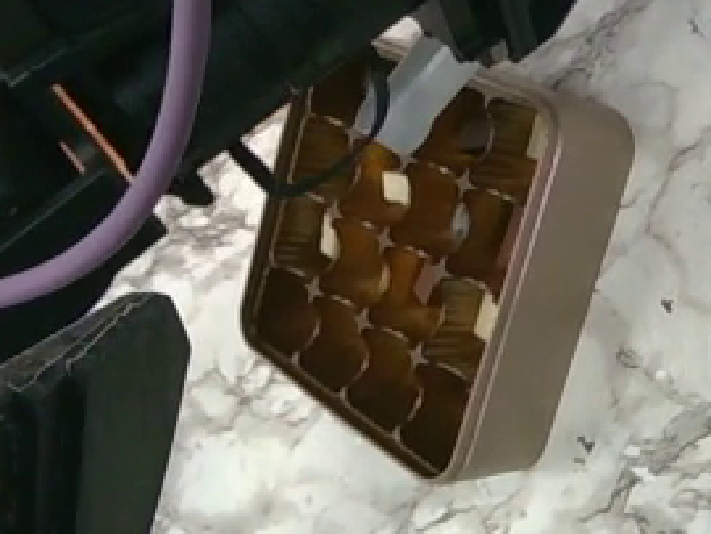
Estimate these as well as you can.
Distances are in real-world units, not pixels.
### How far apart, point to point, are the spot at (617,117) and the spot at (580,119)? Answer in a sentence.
The straight-line distance between the spot at (617,117) and the spot at (580,119) is 3.0 cm.

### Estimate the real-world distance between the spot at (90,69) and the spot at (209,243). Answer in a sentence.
The actual distance between the spot at (90,69) and the spot at (209,243) is close to 41.8 cm.

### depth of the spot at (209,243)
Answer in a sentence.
The camera is separated from the spot at (209,243) by 72.8 cm.

